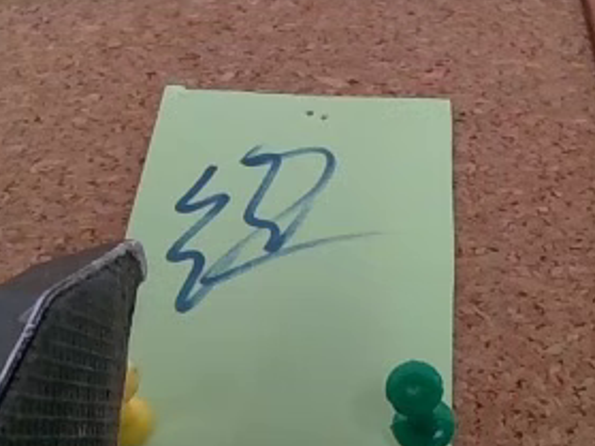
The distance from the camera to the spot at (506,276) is 5 inches.
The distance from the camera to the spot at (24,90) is 7 inches.
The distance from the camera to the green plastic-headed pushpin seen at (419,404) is 4 inches.
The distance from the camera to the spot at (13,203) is 6 inches.
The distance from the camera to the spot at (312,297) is 5 inches.
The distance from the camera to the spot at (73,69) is 7 inches.
